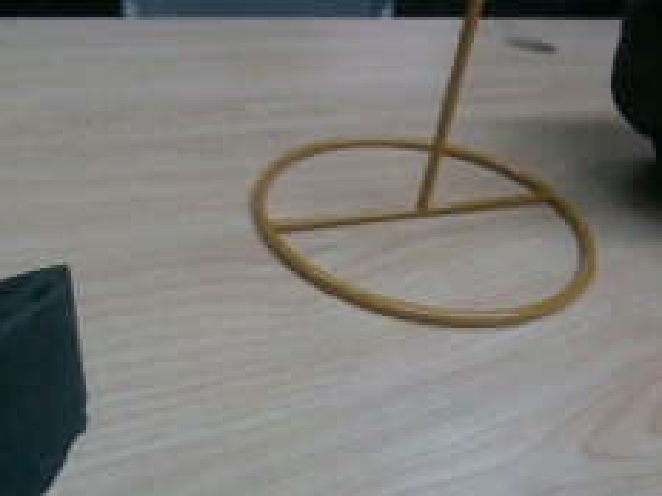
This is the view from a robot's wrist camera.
[request] Let me know the depth of pixel <597, 329>. A rough figure will do. Tell me briefly.
[reply] Roughly 24 centimetres.
[request] Tell me how far into the scene pixel <446, 152> sits, measured from the camera. A rough figure will do. Tell me briefly.
[reply] Roughly 36 centimetres from the viewpoint.
[request] Estimate the distance between the camera and pixel <298, 126>. A rough figure will do. Tell me briefly.
[reply] I'd say 37 centimetres.
